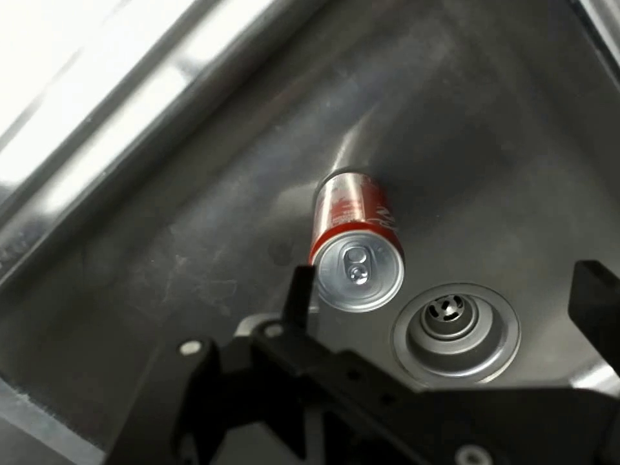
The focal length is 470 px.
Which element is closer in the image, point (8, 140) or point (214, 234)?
point (8, 140)

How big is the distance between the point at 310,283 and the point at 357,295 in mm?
148

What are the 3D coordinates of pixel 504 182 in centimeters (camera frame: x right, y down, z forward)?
(14.4, -3.7, 33.9)

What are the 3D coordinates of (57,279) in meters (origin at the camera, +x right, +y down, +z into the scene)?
(-0.164, 0.031, 0.328)

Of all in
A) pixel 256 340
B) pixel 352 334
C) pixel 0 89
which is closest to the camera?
pixel 256 340

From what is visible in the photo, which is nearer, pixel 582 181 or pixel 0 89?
pixel 0 89

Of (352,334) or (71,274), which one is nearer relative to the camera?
(71,274)

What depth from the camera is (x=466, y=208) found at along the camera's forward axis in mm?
350

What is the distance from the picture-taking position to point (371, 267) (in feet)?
0.922

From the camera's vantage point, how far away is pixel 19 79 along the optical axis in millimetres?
205

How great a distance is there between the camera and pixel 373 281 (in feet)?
0.927

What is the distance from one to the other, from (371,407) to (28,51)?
19.8 centimetres

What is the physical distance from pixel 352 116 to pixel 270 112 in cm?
5.7

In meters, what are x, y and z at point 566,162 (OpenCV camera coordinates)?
(0.187, -0.051, 0.329)

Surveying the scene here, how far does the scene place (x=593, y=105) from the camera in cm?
24.4

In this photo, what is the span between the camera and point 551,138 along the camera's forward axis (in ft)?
1.060

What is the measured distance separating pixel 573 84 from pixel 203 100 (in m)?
0.198

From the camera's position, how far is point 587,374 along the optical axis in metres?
0.398

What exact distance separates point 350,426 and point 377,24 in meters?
0.273

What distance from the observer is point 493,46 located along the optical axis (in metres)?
0.297

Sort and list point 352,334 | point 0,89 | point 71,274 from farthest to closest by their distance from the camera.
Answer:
point 352,334 > point 71,274 > point 0,89

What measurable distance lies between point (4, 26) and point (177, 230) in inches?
7.51

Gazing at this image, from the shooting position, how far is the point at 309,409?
0.320 feet
